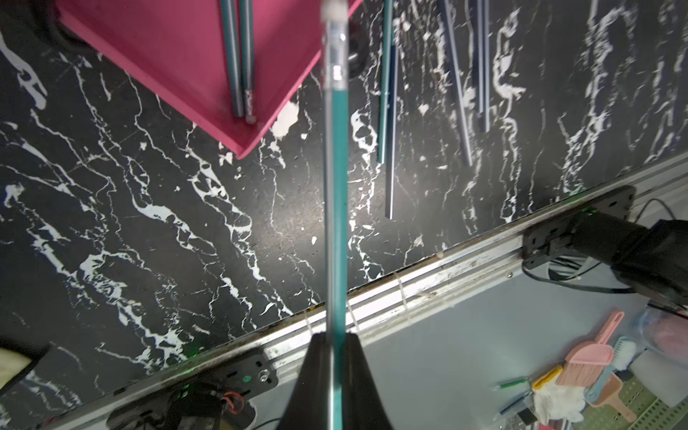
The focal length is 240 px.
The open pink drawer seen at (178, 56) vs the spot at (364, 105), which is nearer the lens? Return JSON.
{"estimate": "open pink drawer seen at (178, 56)"}
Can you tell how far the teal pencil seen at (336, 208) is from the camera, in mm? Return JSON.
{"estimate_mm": 73}
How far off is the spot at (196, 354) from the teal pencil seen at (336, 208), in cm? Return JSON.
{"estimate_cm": 33.4}
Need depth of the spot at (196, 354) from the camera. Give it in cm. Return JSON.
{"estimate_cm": 30.2}
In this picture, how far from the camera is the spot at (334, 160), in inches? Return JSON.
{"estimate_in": 2.7}
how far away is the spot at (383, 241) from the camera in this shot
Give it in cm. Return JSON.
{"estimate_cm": 30.7}
